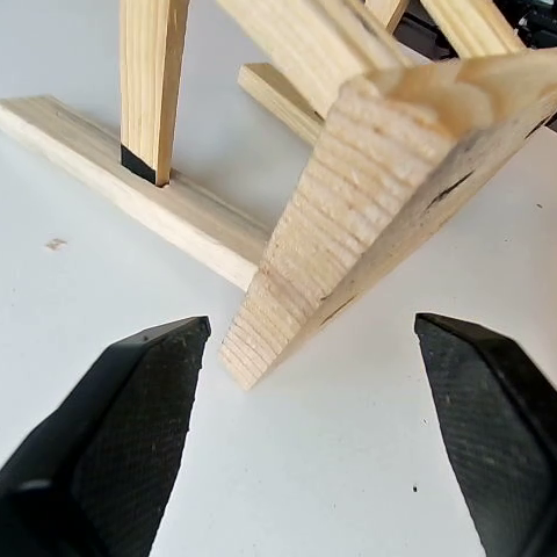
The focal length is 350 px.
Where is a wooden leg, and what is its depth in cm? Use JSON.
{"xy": [152, 23], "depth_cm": 15.1}
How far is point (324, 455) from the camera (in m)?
0.159
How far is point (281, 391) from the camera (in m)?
0.171
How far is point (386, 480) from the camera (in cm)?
16.0
